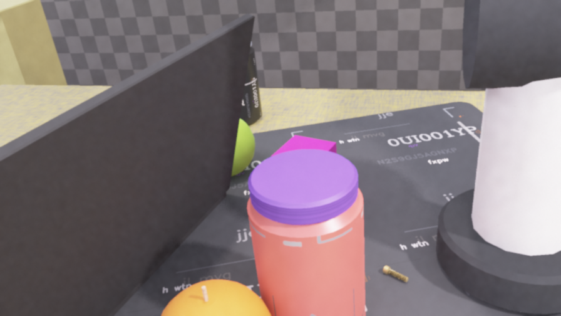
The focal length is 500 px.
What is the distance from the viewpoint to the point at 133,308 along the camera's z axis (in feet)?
1.303

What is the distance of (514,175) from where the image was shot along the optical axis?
1.094ft

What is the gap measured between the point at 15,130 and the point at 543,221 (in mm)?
699

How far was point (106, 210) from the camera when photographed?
12.68 inches

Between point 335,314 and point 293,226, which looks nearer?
point 293,226

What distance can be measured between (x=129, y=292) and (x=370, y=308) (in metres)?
0.189

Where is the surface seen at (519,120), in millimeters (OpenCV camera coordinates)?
(151, -24, 316)

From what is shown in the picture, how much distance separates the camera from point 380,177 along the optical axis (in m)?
0.528

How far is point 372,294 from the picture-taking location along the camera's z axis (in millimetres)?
385

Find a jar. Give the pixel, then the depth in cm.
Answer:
(308, 234), 28.4 cm

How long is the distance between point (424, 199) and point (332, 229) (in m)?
0.229

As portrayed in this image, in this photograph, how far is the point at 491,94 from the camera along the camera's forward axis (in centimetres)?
33.1

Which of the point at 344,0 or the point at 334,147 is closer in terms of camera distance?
the point at 334,147

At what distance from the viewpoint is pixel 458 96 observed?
0.694m

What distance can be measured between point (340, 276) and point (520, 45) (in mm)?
168

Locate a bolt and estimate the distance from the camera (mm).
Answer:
(394, 273), 397 mm

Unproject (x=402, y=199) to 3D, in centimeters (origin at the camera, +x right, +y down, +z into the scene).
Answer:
(11.9, 4.0, 49.1)

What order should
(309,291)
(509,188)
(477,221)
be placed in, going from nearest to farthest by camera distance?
(309,291), (509,188), (477,221)

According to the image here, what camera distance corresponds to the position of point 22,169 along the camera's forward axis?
0.239 metres
